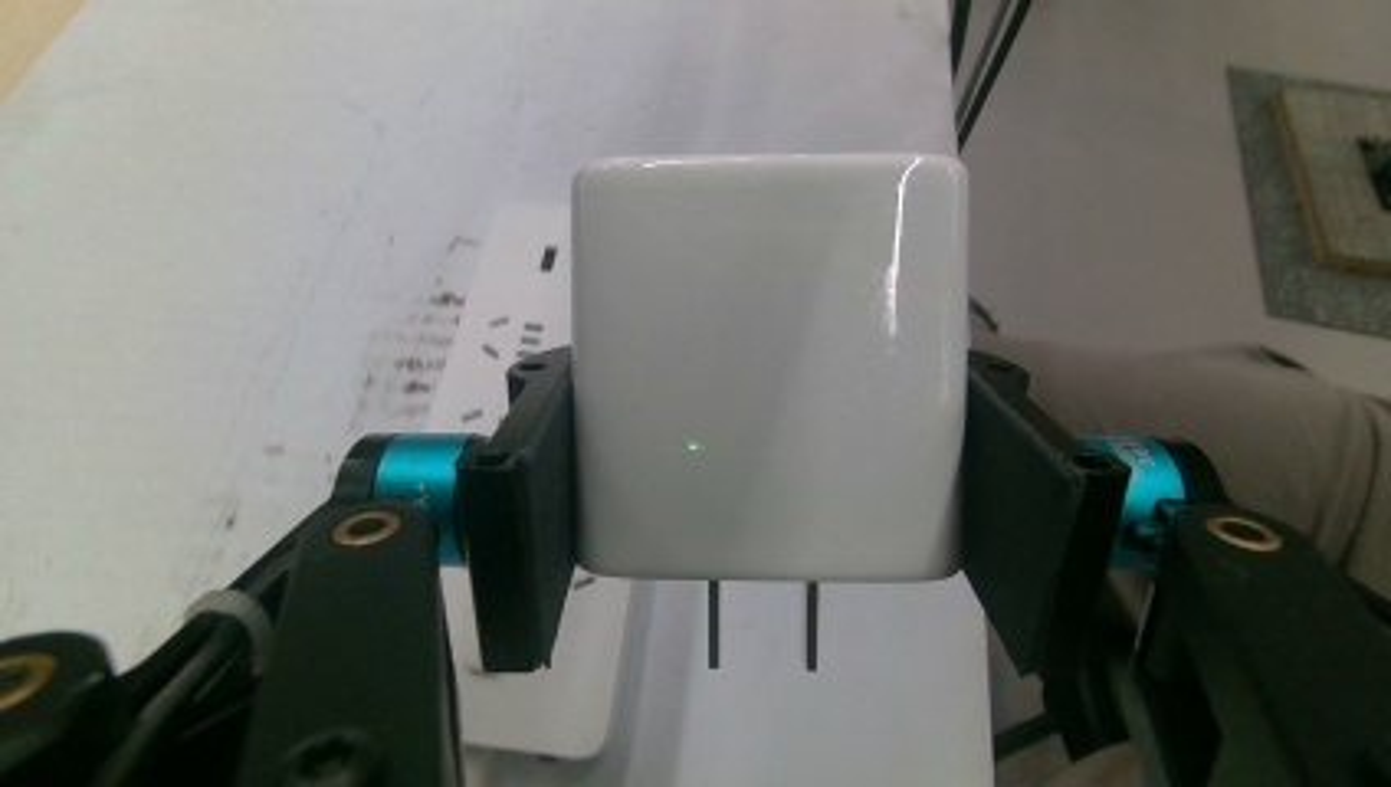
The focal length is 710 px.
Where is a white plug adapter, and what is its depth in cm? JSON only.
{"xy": [769, 303], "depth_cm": 9.1}
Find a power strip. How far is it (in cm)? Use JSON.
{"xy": [542, 713], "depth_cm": 22.3}
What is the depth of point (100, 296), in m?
0.32
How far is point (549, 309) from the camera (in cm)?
29.0
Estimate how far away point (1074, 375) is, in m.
0.46
